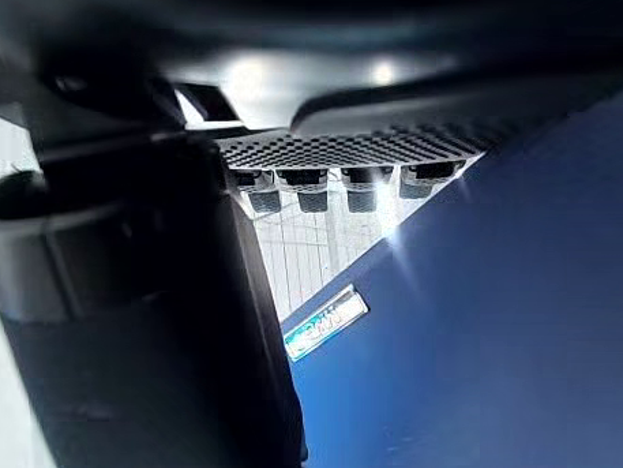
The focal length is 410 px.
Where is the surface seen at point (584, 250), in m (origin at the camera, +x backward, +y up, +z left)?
(-0.077, -0.003, -0.051)

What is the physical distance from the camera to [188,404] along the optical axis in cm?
5.4

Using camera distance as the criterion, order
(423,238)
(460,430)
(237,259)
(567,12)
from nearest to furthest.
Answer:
1. (567,12)
2. (237,259)
3. (460,430)
4. (423,238)

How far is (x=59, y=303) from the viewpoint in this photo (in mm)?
49

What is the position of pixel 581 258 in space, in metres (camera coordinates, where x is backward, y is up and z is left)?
(-0.077, -0.005, -0.051)

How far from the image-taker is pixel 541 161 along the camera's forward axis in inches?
3.18

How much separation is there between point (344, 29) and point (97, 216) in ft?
0.127

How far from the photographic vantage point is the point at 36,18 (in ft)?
0.168

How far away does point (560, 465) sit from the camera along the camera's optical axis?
10.1cm

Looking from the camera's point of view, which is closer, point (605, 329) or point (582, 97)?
point (582, 97)

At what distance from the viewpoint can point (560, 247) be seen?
80mm

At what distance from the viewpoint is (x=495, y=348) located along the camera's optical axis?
0.313 feet

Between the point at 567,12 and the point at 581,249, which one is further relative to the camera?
the point at 581,249

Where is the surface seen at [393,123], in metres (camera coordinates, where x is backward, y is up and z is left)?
(-0.072, 0.018, -0.014)

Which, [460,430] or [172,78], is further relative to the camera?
[460,430]

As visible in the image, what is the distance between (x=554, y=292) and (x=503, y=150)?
1.21 inches

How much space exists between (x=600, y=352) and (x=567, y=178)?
35 millimetres

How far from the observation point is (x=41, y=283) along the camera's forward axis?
0.048 m

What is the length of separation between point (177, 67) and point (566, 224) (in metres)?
0.073

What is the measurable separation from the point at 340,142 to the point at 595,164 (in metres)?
0.047

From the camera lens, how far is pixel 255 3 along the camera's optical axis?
5.3 centimetres

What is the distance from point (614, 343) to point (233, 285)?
0.242ft

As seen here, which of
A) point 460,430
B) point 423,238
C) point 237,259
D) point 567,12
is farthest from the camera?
point 423,238
